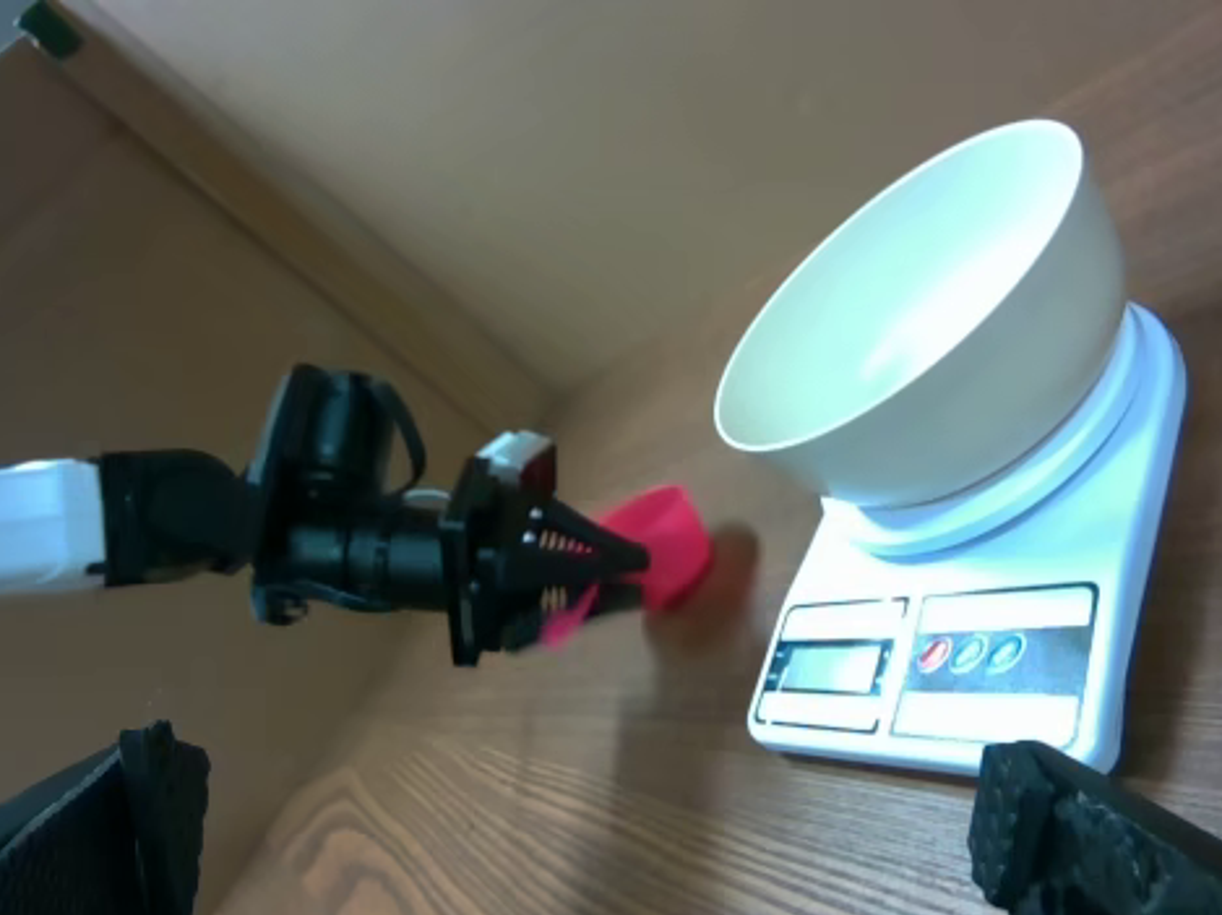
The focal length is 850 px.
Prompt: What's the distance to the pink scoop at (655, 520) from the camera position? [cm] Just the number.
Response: 51.1

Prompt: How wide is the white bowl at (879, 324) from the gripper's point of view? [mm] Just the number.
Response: 133

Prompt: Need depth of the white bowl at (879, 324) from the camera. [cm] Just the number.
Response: 40.3

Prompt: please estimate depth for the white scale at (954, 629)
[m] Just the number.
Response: 0.297

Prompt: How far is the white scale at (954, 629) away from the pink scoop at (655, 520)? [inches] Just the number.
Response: 9.2

